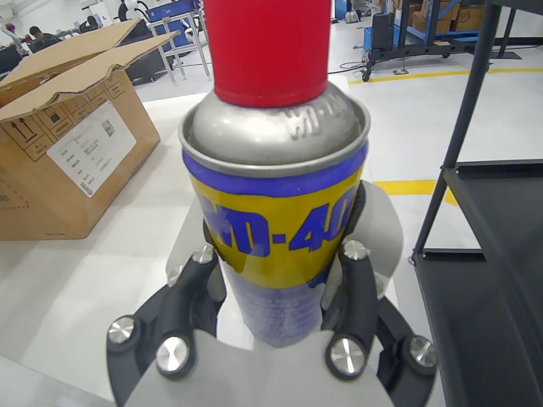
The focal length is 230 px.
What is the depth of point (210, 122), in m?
0.07
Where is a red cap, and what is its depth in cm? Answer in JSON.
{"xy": [268, 28], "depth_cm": 5.1}
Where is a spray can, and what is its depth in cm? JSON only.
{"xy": [273, 167], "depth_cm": 6.0}
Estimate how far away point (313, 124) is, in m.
0.06
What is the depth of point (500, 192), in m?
0.46
